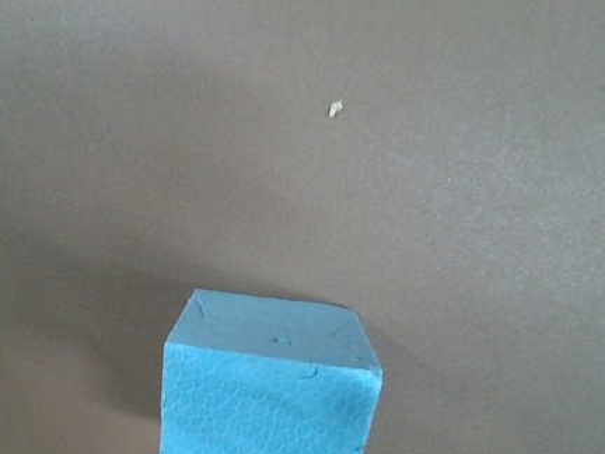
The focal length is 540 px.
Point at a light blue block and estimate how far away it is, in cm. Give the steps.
Position in the image: (270, 380)
Edge pixels: (162, 405), (367, 435)
Size in the image = √((367 − 162)² + (435 − 405)²) = 207 px
Real size ≈ 5.6 cm
Depth = focal length × real size ÷ size in the image = 540 × 5.6 ÷ 207 = 14.6 cm
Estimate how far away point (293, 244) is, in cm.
19.1
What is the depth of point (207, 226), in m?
0.19
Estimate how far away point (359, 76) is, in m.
0.18
